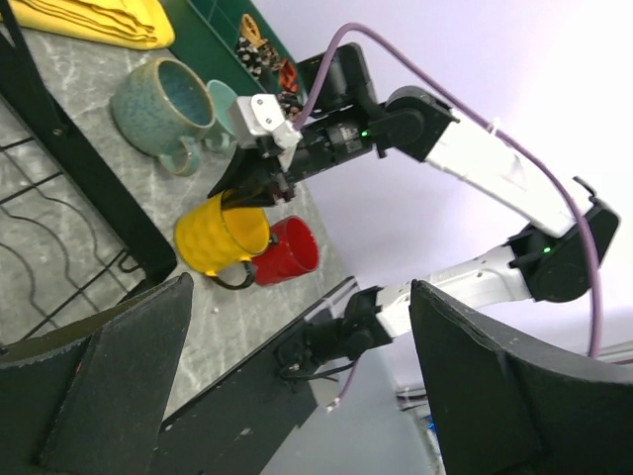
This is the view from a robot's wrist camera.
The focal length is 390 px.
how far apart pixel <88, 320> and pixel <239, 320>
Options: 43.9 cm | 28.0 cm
43.9 cm
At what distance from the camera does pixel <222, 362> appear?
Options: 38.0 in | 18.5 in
18.5 in
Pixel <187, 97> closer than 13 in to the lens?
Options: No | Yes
No
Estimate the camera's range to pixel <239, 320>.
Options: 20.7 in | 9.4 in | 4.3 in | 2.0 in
20.7 in
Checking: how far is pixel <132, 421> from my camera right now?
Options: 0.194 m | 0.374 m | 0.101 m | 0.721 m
0.101 m
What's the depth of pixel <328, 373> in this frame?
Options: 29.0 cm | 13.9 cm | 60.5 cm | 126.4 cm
60.5 cm
